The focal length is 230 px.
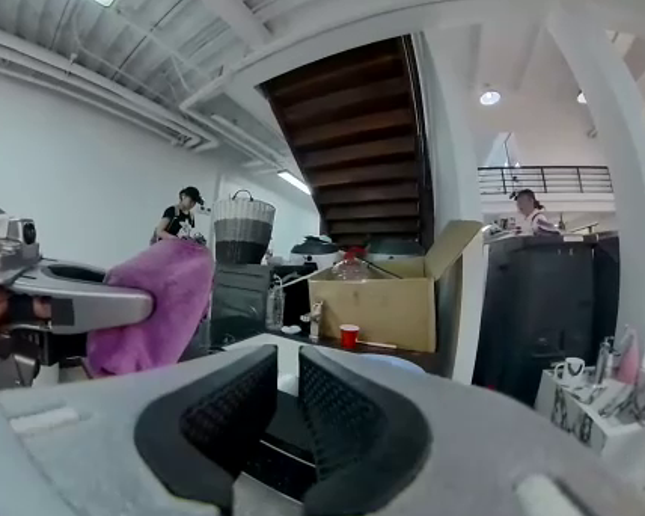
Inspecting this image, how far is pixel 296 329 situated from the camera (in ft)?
3.390

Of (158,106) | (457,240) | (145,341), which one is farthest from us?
(158,106)

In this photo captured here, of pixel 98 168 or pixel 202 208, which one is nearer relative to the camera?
pixel 98 168

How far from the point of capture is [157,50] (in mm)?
1168

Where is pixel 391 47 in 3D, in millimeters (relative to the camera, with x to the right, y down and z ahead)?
(586, -1584, 1323)

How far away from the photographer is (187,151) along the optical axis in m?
2.419

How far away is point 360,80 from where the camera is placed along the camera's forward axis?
160.2 cm

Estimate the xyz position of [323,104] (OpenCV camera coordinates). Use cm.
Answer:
(3.9, -138.3, 180.9)

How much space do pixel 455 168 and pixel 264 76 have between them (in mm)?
1602

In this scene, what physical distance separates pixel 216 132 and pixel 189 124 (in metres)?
0.380

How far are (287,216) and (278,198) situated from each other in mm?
395

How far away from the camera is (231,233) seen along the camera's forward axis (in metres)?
1.351

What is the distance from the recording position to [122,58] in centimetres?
110.5

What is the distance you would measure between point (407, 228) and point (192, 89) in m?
2.936

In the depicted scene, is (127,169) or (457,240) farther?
(127,169)

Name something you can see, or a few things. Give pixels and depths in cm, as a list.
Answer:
- cloth [163,305]: 15.4 cm

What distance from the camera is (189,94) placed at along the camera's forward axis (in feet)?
5.696

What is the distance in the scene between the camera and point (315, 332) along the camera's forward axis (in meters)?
0.987
